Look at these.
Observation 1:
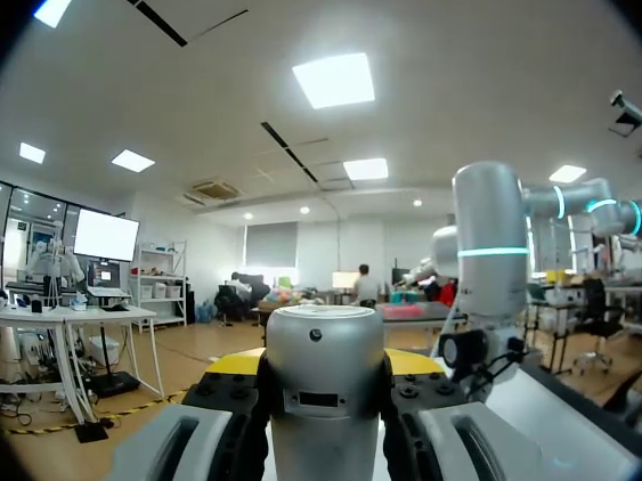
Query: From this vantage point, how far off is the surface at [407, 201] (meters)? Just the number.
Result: 4.44
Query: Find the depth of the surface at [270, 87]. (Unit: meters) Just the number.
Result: 1.81
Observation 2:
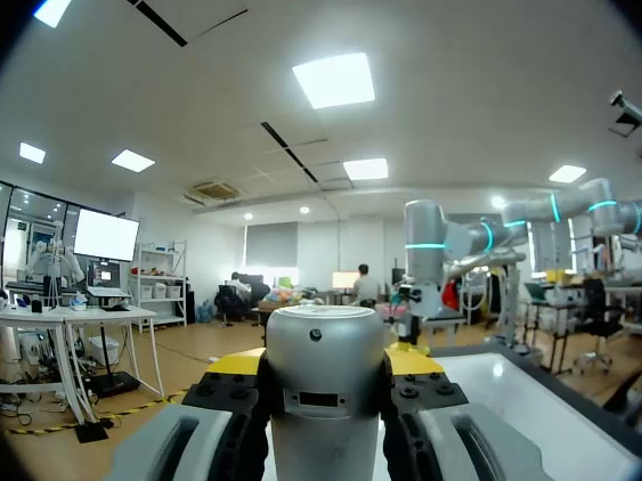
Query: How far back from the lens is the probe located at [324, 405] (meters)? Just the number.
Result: 0.07
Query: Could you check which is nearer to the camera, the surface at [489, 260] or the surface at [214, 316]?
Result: surface at [489, 260]
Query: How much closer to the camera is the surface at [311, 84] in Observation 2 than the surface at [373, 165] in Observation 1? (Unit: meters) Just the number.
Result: 1.57
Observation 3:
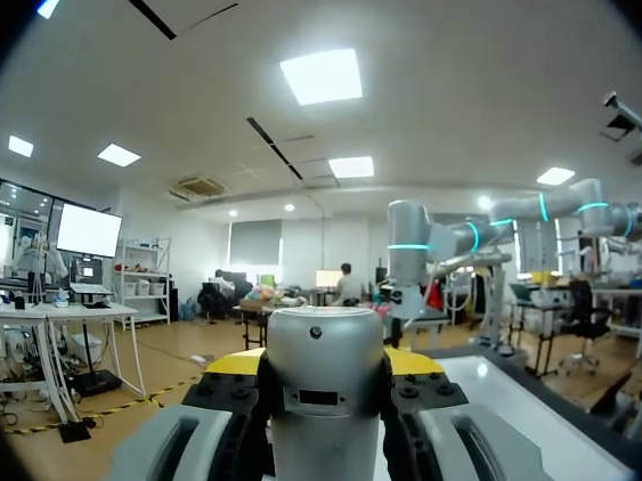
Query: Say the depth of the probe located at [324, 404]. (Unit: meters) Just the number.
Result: 0.07
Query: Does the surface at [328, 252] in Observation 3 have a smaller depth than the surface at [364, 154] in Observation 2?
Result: No.
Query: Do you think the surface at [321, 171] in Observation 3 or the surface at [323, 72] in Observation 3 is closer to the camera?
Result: surface at [323, 72] in Observation 3
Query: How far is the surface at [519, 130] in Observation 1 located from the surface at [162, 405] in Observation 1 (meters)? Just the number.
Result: 4.49
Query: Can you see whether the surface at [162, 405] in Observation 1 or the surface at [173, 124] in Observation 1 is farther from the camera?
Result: surface at [173, 124] in Observation 1
